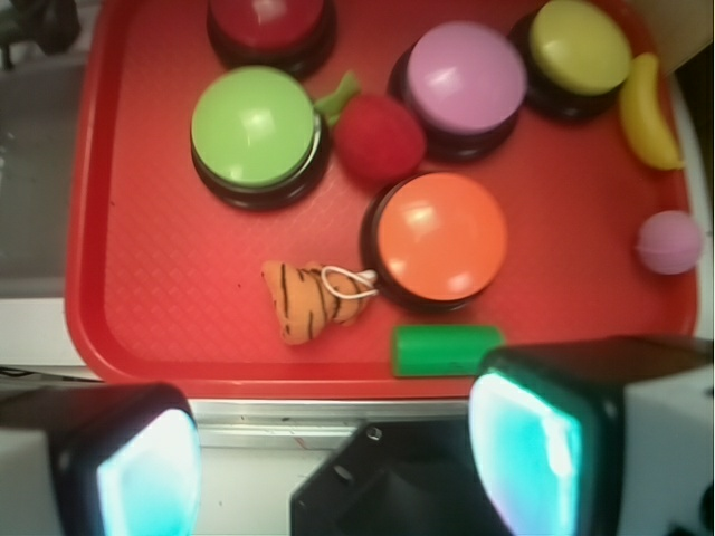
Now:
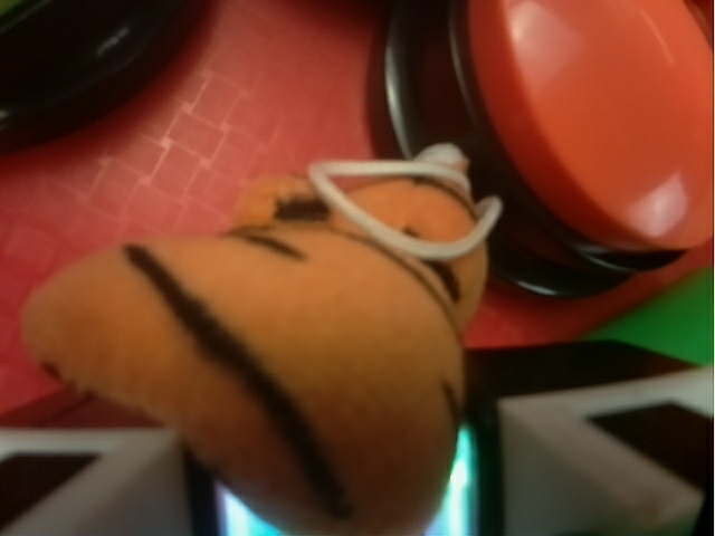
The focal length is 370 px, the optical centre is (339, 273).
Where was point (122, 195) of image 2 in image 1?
[278, 232]
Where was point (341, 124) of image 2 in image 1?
[350, 228]
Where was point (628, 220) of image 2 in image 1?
[404, 281]
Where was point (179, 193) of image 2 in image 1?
[293, 236]
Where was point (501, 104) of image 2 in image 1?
[377, 240]
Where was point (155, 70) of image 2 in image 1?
[298, 198]
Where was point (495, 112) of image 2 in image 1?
[377, 242]
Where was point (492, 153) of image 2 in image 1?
[374, 252]
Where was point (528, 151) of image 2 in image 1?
[380, 254]
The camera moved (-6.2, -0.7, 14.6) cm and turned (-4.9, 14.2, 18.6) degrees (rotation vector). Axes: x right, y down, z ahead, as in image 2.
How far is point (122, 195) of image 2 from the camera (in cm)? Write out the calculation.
Match in image 1: (278, 232)
Lens distortion: small
Corrected for the turn = (278, 232) rotated by (4.9, -14.2, -18.6) degrees = (161, 235)
Disparity in y = 235 - 195 = 40 px
Pixels from centre = 235 - 273 = -38 px
Depth = (focal length × move down - pixels from centre × move ahead) / disparity = (370 × (-0.7) - (-38) × 14.6) / 40 = (-259 - (-554.8)) / 40 = 295.8 / 40 = 7.4 cm
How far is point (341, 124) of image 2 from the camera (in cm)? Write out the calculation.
Match in image 1: (350, 228)
Lens distortion: small
Corrected for the turn = (350, 228) rotated by (4.9, -14.2, -18.6) degrees = (237, 208)
Disparity in x = 237 - 341 = -104 px
Pixels from centre = 237 - 339 = -102 px
Depth = (focal length × move right - pixels from centre × move ahead) / disparity = (370 × (-6.2) - (-102) × 14.6) / (-104) = (-2294 - (-1489.2)) / (-104) = -804.8 / (-104) = 7.7 cm
